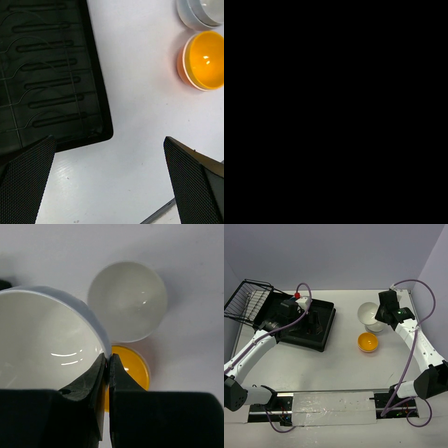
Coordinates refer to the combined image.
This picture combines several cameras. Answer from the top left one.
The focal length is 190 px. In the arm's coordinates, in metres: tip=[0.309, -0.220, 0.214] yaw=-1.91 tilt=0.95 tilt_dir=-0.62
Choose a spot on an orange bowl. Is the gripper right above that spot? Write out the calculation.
Orange bowl: pixel (207, 60)
Spot straight below the gripper: (76, 128)
Gap right in the image ≈ 0.273 m
Gap up in the image ≈ 0.144 m
Image right, in the arm's axes = (cos(yaw), sin(yaw)) = (cos(-1.91), sin(-1.91)) = (-0.333, -0.943)
Image up, in the arm's axes = (-sin(yaw), cos(yaw)) = (0.943, -0.333)
Move = gap right * image right + gap up * image up = 0.273 * (-0.333, -0.943) + 0.144 * (0.943, -0.333) = (0.045, -0.305) m
New position = tip + move = (0.309, -0.220) + (0.045, -0.305) = (0.354, -0.525) m
Length of the move = sqrt(0.045^2 + (-0.305)^2) = 0.308 m
Lined up (within 0.02 m)? 0.308 >= 0.02, so no
